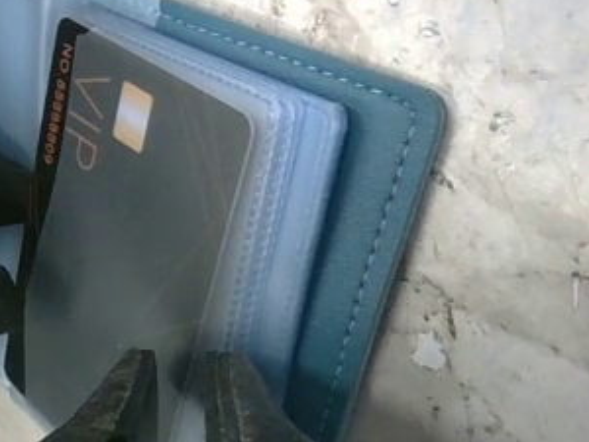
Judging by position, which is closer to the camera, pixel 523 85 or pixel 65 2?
pixel 523 85

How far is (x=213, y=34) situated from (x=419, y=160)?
46 millimetres

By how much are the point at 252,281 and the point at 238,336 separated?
1.1 centimetres

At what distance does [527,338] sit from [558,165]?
0.98 inches

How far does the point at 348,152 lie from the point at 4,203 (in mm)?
84

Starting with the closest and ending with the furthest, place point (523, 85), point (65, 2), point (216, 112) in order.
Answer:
point (523, 85) → point (216, 112) → point (65, 2)

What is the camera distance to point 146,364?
13.5cm

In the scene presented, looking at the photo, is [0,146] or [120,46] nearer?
[120,46]

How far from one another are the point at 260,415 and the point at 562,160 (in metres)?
0.053

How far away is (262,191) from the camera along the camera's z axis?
0.452 ft

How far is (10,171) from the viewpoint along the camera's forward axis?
178mm

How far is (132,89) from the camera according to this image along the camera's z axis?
15.3cm

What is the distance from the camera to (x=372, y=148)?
133 millimetres

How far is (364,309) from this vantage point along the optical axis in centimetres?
13.6

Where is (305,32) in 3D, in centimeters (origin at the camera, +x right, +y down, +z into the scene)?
(0.1, -3.1, 14.1)

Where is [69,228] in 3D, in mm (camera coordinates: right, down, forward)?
(-46, 2, 169)

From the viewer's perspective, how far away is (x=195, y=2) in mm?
155

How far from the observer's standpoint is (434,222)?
0.429 feet

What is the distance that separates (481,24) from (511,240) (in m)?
0.031

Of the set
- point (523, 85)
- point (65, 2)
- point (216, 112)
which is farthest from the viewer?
point (65, 2)

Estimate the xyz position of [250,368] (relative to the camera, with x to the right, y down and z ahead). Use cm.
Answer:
(-0.7, 2.3, 13.2)

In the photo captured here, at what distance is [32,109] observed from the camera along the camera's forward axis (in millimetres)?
176

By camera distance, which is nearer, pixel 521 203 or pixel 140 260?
pixel 521 203
